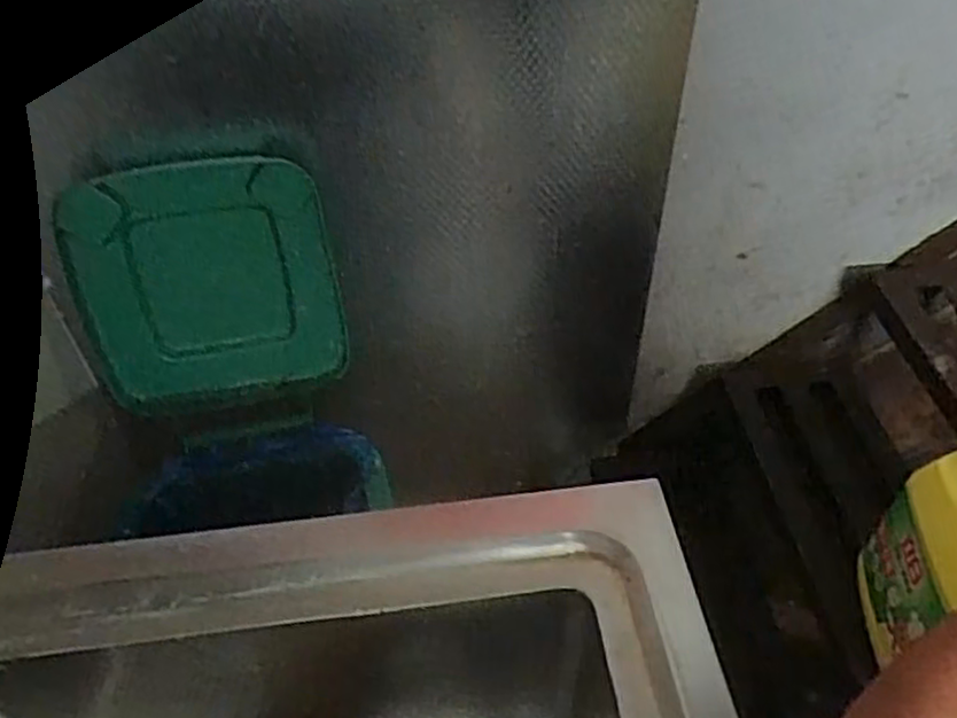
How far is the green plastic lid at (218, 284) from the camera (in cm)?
103.5
